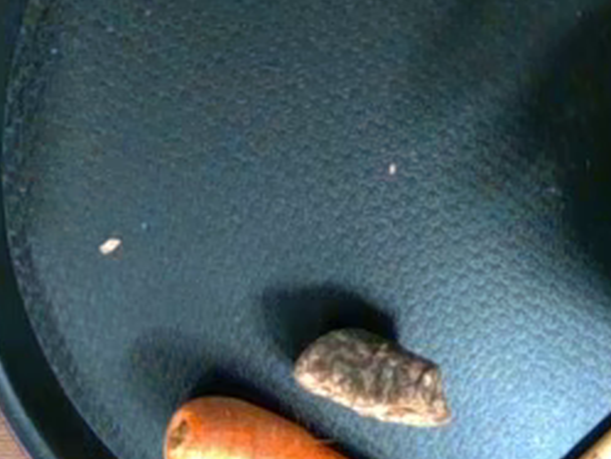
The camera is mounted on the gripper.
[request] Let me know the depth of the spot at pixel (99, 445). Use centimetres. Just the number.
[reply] 27.7
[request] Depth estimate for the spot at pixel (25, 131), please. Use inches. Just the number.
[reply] 9.4
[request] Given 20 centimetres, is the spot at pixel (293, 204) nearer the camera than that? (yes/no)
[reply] No.
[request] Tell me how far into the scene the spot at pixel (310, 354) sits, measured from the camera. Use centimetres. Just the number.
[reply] 27.7
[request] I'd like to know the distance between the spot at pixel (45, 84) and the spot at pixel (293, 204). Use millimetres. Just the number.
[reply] 87
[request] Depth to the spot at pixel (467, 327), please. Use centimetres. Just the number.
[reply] 29.5
